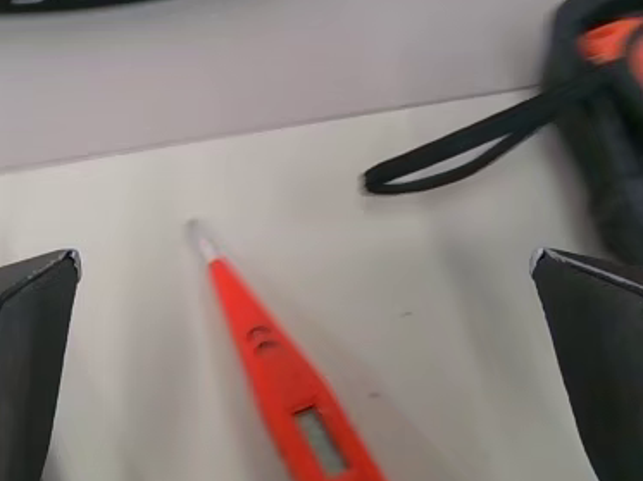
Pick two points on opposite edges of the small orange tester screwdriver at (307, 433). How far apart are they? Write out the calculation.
True size ≈ 1.7 cm
Edge pixels: (280, 451), (343, 412)
Apparent size = sqrt((343 - 280)^2 + (451 - 412)^2) = 74 px
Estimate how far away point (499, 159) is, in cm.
20.0
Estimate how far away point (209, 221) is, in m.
0.202
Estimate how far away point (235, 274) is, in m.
0.186
